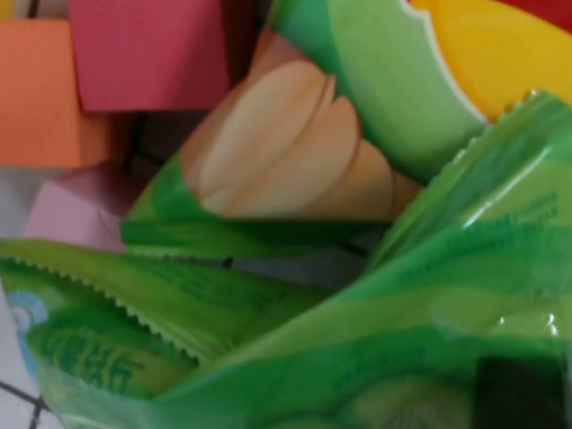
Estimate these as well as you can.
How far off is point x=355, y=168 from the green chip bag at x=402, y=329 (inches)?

They're about 1.7 in apart.

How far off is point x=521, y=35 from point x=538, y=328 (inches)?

They're about 2.2 in apart.

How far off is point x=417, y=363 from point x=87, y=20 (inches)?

They're about 4.3 in apart.

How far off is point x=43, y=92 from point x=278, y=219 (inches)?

They're about 2.6 in apart.

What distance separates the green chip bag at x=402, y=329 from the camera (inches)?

Its depth is about 4.2 in.

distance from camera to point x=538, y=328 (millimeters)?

The depth is 102 mm.

